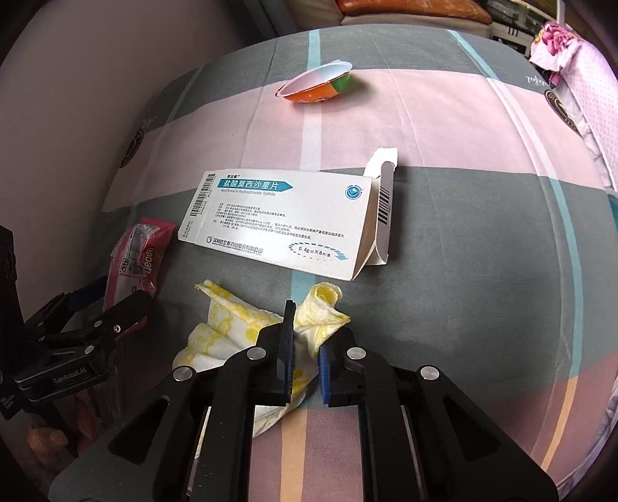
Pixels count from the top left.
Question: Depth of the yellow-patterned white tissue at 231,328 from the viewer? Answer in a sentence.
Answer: Looking through the camera, the yellow-patterned white tissue at 231,328 is about 12.3 cm away.

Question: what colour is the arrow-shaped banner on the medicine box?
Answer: Blue / teal

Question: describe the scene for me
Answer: A black gripper is over a surface covered in striped and blocked fabric, with its jaws at a crumpled piece of patterned cloth or tissue. A medicine box with an open end flap lies in the middle, with a small packet to its left and a small curved, dish-like piece farther back. Another gripper or arm part shows at the left edge.

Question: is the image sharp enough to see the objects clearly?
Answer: Yes, mostly sharp, small print is hard to read

